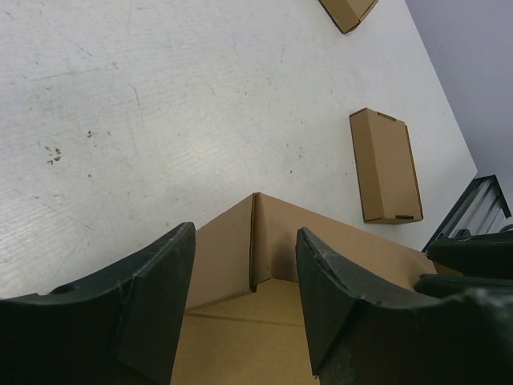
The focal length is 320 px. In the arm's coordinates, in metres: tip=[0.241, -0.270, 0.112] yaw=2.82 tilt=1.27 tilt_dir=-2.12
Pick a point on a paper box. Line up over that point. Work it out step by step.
Paper box: pixel (243, 336)
Where the gripper would land: (170, 253)
Gap right in the image: about 0.065 m
Gap up in the image: about -0.058 m
Image right, in the arm's axes = (cos(yaw), sin(yaw)) = (cos(2.82), sin(2.82)) = (-0.949, 0.316)
Image up, in the arm's axes = (-sin(yaw), cos(yaw)) = (-0.316, -0.949)
Move = gap right * image right + gap up * image up = 0.065 * (-0.949, 0.316) + (-0.058) * (-0.316, -0.949) = (-0.043, 0.076) m
Target = tip + move = (0.241, -0.270) + (-0.043, 0.076) = (0.198, -0.194) m
Length of the move = sqrt((-0.043)^2 + 0.076^2) = 0.087 m
Lined up before moving (within 0.02 m)? 0.087 >= 0.02, so no
